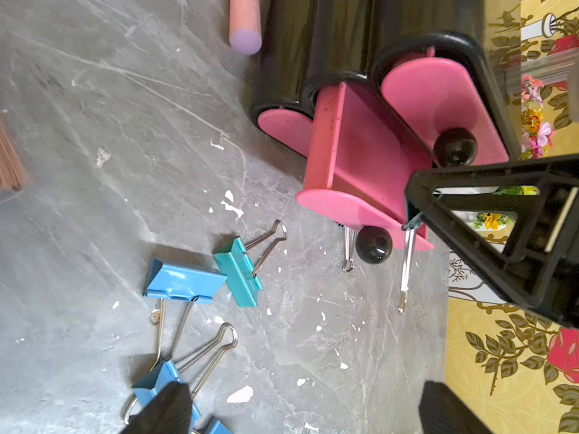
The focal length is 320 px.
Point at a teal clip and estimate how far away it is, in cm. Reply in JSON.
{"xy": [240, 269], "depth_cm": 25.3}
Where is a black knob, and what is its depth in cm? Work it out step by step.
Location: (372, 238)
Edge pixels: (355, 245), (392, 245)
Apparent size = 392 − 355 = 37 px
Real size ≈ 3.0 cm
Distance from the camera = focal length × real size ÷ apparent size = 320 × 3.0 ÷ 37 = 25.9 cm
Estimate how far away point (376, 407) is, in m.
0.441
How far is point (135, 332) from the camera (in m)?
0.207
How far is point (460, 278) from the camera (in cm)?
73.8
